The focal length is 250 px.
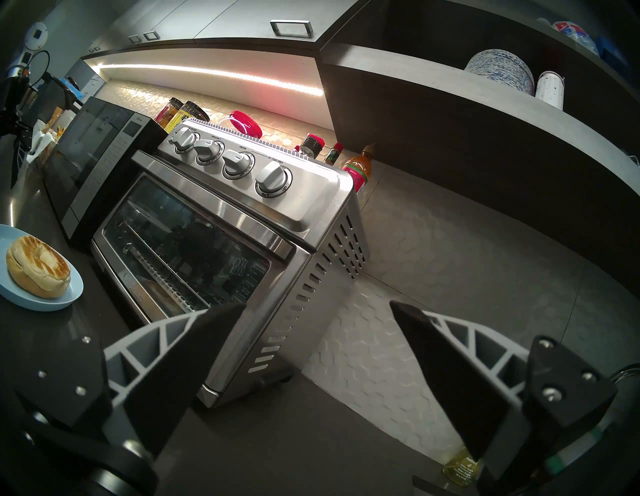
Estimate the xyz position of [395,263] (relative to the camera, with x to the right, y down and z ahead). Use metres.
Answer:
(0.202, 0.054, 0.619)

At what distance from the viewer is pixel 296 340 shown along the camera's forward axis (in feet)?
1.25

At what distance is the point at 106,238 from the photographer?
0.38 m

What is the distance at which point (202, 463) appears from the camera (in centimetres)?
19.5

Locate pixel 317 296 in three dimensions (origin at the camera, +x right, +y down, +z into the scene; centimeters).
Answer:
(0.1, 8.1, 36.3)

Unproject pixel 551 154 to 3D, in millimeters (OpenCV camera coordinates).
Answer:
(420, -158, 354)

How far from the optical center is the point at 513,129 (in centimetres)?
37.0

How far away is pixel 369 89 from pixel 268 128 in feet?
1.61

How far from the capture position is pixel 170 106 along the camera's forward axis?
77.2 centimetres

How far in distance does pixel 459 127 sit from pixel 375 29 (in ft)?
1.28

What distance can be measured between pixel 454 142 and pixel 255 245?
1.553 ft

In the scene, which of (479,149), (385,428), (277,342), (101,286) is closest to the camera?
(277,342)

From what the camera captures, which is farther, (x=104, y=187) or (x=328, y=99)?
(x=328, y=99)

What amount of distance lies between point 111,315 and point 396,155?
706mm

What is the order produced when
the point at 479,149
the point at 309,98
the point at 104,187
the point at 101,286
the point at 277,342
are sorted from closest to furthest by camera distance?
the point at 277,342, the point at 101,286, the point at 104,187, the point at 479,149, the point at 309,98

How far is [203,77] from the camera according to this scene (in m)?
0.91

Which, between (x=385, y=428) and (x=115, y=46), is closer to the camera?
(x=385, y=428)

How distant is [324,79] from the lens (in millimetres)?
530

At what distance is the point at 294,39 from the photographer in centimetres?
47.1

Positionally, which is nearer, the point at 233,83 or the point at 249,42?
the point at 249,42

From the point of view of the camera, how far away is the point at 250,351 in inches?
10.36

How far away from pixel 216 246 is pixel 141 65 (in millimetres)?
1449

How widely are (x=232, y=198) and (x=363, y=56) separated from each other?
1.370 ft
